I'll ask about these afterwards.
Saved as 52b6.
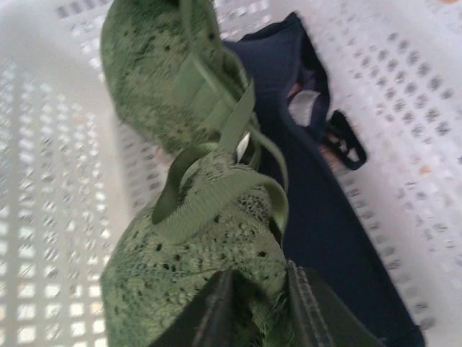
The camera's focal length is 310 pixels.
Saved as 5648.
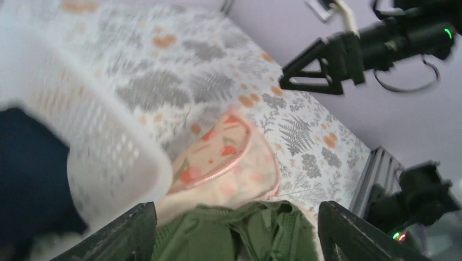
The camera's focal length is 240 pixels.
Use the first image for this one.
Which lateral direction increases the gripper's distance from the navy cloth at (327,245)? left
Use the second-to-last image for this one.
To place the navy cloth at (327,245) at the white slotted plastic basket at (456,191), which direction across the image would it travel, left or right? right
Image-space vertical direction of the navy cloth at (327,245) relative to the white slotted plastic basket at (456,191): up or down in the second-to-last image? down
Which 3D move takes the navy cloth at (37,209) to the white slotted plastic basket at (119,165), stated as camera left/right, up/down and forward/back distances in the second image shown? 2.0 inches to the right, 1.2 inches up and 1.7 inches forward
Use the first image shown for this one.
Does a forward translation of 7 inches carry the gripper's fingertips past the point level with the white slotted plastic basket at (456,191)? yes
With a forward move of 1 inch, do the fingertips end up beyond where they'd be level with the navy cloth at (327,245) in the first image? no
